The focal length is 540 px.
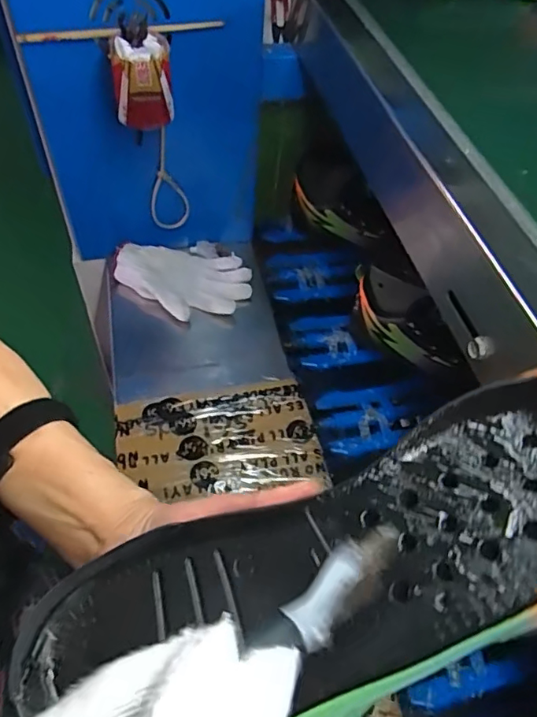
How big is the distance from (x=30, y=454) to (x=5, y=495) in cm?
2.9

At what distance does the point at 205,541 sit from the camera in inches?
10.89

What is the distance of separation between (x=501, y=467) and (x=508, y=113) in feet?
2.281

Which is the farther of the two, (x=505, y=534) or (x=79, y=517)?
(x=79, y=517)

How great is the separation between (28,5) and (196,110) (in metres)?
0.339

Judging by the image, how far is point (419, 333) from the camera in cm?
72.2

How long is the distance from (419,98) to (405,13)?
230 mm

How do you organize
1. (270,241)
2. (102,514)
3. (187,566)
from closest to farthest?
1. (187,566)
2. (102,514)
3. (270,241)

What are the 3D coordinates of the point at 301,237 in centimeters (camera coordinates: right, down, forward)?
(6.0, -21.9, 96.2)

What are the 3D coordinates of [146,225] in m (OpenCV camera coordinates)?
(-0.186, -0.203, 0.816)

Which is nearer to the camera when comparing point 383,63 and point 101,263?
point 383,63

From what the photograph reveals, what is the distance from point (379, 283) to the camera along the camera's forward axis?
741 mm

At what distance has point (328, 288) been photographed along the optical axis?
0.895 metres

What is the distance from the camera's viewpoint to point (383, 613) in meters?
0.222

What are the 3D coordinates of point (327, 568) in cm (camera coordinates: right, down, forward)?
(2.2, 7.8, 20.8)

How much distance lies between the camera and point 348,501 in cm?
24.9

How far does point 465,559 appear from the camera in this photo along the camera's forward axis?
220 mm

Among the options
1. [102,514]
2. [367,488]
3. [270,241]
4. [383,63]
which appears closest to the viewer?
[367,488]

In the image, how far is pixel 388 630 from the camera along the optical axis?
0.218 m

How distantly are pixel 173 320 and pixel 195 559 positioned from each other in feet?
1.844

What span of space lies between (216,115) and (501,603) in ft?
2.388

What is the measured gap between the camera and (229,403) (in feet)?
2.327

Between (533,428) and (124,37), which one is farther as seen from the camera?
(124,37)
